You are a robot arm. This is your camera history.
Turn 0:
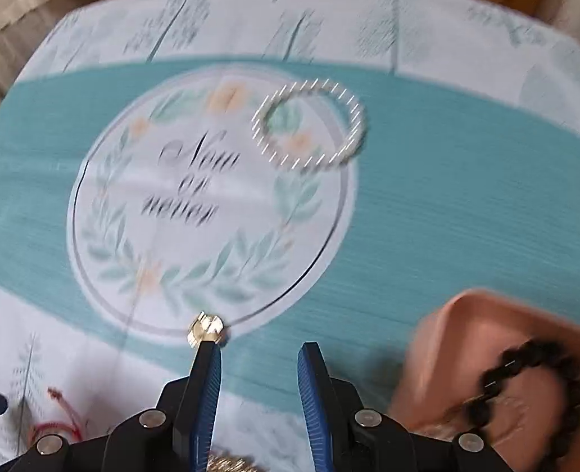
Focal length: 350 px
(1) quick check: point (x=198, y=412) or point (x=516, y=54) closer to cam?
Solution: point (x=198, y=412)
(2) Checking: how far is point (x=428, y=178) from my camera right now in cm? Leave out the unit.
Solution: 19.3
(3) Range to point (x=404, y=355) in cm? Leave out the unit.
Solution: 16.2
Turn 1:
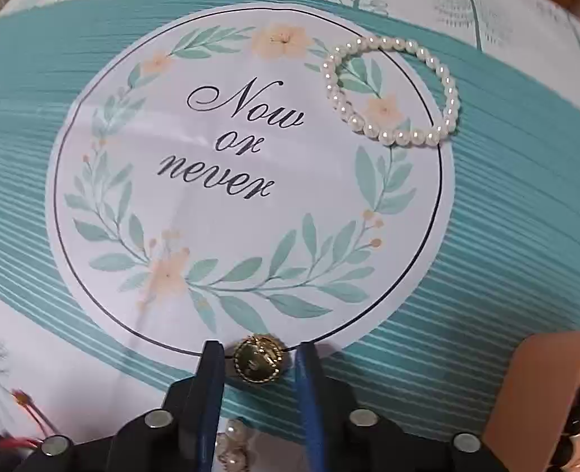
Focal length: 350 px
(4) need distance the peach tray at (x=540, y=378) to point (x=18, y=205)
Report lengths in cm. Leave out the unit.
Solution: 26.2
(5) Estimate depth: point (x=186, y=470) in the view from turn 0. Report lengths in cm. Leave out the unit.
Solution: 6.1
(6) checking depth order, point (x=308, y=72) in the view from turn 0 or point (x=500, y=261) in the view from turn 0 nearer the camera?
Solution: point (x=500, y=261) in the view from turn 0
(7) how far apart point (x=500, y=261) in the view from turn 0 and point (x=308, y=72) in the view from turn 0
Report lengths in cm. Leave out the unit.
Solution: 17.9
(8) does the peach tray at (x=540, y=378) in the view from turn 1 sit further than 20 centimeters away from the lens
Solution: no
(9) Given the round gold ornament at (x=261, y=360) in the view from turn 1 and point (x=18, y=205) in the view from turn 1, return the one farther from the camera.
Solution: point (x=18, y=205) in the view from turn 1
